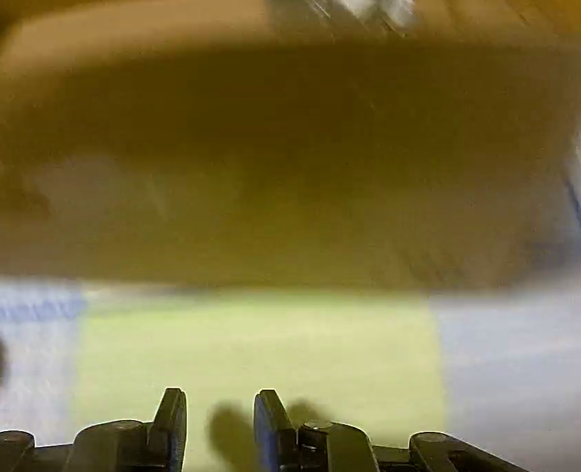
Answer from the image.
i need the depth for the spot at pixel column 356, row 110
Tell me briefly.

Estimated at 9.8 centimeters.

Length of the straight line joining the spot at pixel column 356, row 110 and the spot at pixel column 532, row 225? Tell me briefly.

Looks like 6.6 centimeters.

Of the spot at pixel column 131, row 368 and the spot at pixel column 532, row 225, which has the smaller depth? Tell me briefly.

The spot at pixel column 532, row 225.

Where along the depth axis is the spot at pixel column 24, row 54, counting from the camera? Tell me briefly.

30.6 centimeters from the camera.

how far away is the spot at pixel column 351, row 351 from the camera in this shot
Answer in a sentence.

I'd estimate 18.7 centimeters.

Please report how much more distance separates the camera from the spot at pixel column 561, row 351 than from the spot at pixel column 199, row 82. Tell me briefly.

8.3 centimeters, approximately.

